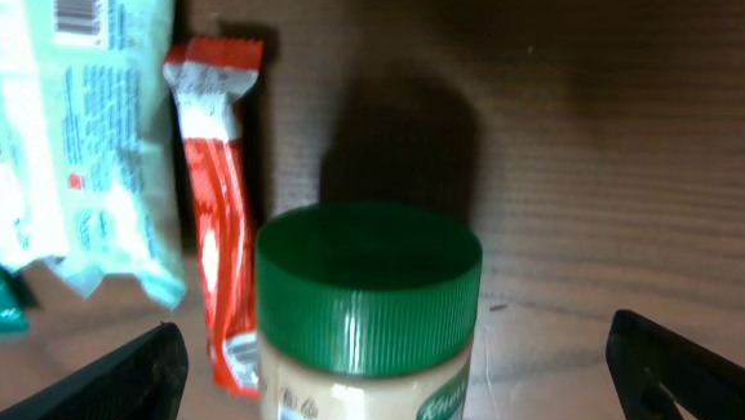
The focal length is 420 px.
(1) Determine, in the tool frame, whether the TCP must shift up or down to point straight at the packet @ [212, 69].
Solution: Up.
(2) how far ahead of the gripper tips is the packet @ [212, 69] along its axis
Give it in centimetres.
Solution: About 6.5 centimetres.
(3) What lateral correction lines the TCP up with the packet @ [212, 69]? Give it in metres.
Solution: Left: 0.055 metres.
